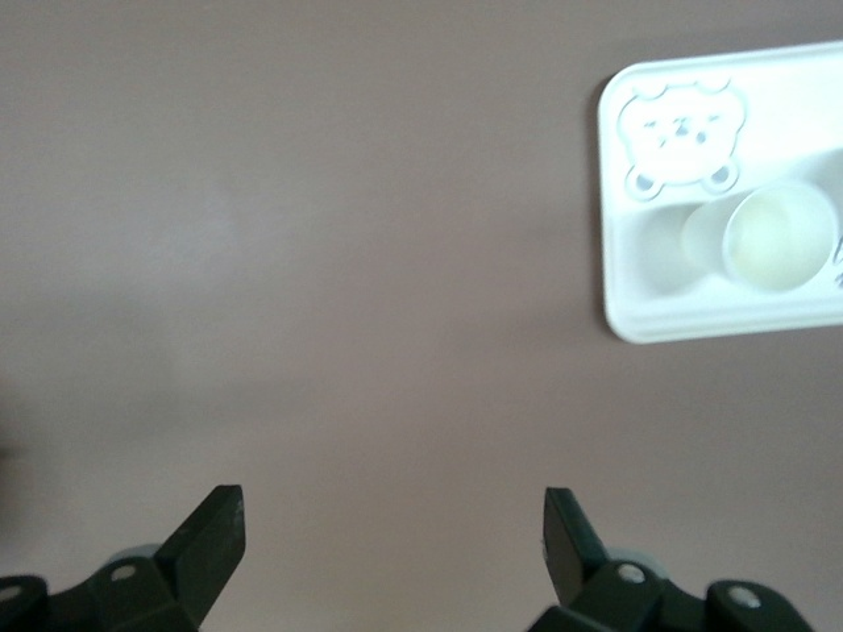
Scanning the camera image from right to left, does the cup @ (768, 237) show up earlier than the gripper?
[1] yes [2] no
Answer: [1]
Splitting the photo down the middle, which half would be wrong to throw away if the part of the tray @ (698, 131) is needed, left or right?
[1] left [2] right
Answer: [2]
